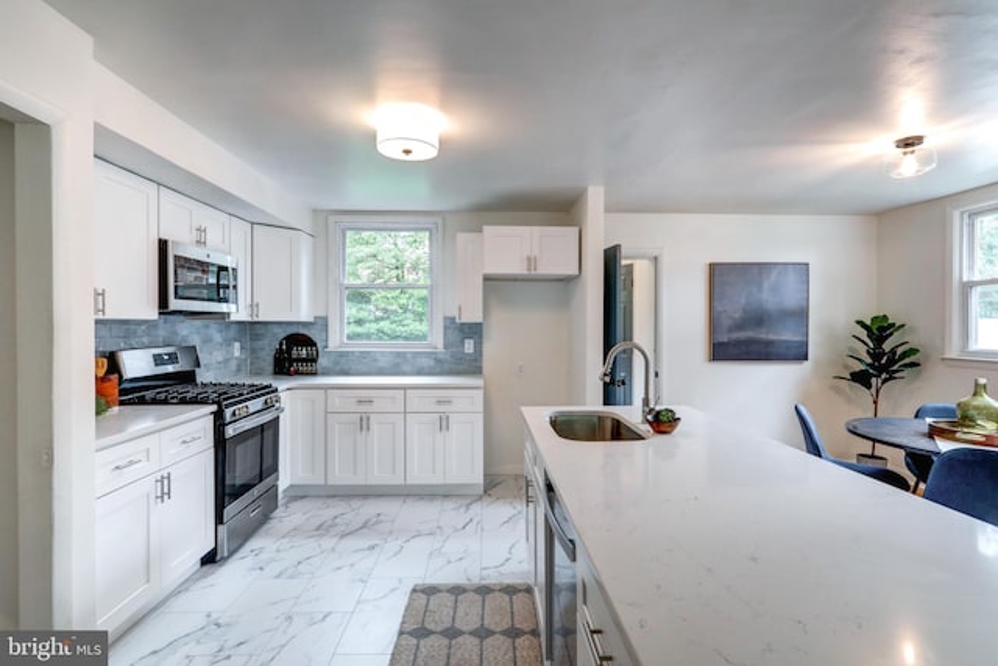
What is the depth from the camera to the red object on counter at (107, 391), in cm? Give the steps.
Edge pixels: (109, 374), (109, 407)
Real size across the view ≈ 17.6 cm
Size in the image = 407 - 374 = 33 px
Focal length ≈ 460 px
Distance = focal length · real size / size in the image = 460 · 17.6 / 33 = 245.3 cm
